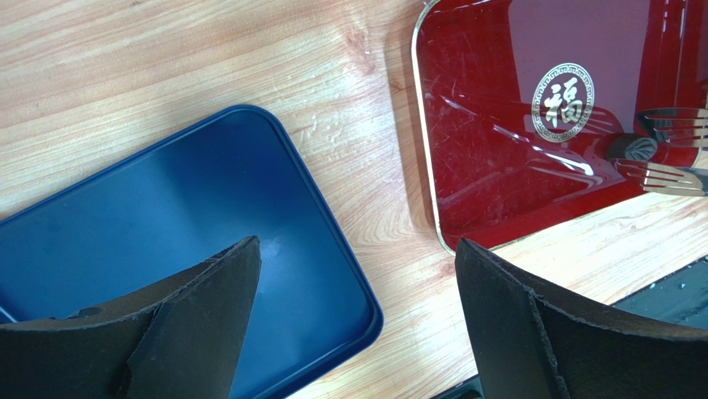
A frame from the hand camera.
Which side edge, right or left, would the blue lid seen at (166,241) leave the frame through if it took the shortest horizontal path out?
left
Which side edge of the frame is the blue lid seen at (166,241) farthest from: right or left?
right
